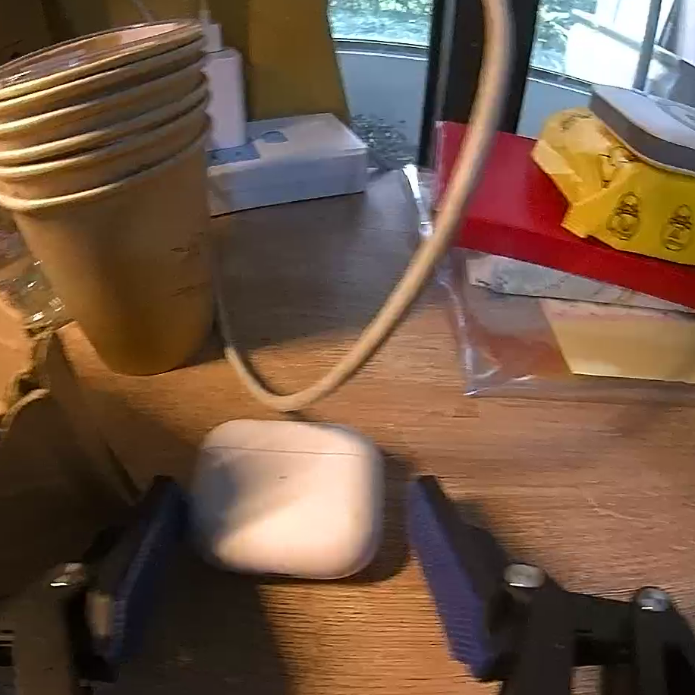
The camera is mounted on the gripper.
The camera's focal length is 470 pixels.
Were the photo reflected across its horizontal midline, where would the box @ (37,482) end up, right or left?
left
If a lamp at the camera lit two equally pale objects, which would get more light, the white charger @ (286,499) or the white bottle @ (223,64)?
the white charger
